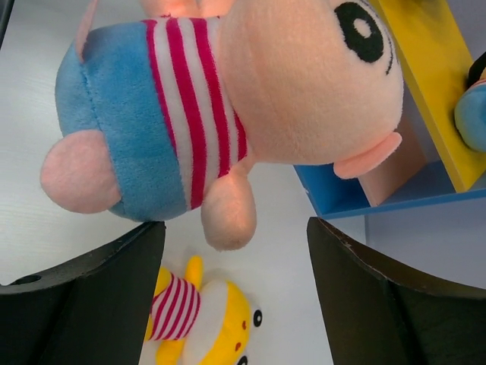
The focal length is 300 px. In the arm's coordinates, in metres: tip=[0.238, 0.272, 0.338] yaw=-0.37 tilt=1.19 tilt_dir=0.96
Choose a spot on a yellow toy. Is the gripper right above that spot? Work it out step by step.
Yellow toy: at (201, 323)
Going straight down, the gripper lands at: (120, 248)
Gap right in the picture ≈ 0.095 m
Gap up in the picture ≈ -0.095 m
Picture right, in the arm's axes = (cos(yaw), sin(yaw)) = (cos(-0.37), sin(-0.37)) = (0.932, -0.362)
Picture up, in the arm's axes = (-sin(yaw), cos(yaw)) = (0.362, 0.932)
Move = gap right * picture right + gap up * picture up = 0.095 * (0.932, -0.362) + (-0.095) * (0.362, 0.932) = (0.054, -0.123) m
New position = tip + move = (0.238, 0.272) + (0.054, -0.123) = (0.292, 0.149) m
Length of the move = sqrt(0.054^2 + (-0.123)^2) = 0.134 m
Lined up (within 0.02 m)? 0.134 >= 0.02, so no
